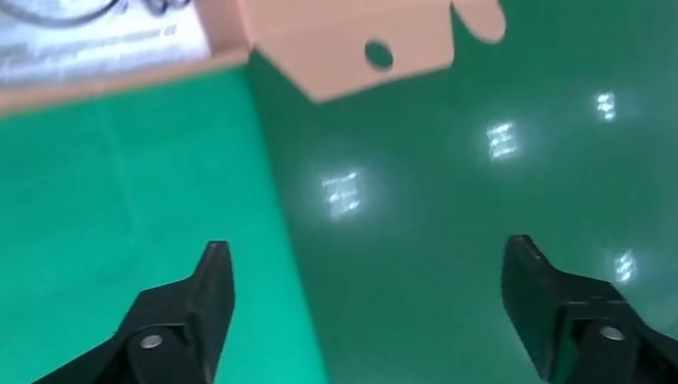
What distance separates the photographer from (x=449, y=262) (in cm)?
51.6

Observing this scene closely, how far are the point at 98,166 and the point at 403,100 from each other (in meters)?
0.252

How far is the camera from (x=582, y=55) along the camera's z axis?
659 millimetres

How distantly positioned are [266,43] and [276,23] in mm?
16

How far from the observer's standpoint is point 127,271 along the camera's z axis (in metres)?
0.333

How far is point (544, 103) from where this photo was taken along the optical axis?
0.610m

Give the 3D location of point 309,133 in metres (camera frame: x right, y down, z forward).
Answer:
(-0.022, -0.043, 0.417)

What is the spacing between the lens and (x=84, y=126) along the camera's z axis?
0.322m

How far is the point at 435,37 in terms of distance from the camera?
1.600ft

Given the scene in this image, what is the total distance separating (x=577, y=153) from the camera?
0.654 metres

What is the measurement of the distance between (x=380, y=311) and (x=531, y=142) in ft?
0.864

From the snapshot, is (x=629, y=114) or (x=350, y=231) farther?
(x=629, y=114)

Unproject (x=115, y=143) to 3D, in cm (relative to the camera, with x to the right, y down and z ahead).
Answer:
(-13.4, -2.8, 33.2)

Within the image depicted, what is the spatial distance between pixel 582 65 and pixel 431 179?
0.949 ft

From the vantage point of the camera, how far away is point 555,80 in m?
0.624

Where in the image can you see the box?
(47, 93)

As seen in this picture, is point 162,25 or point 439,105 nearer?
point 162,25
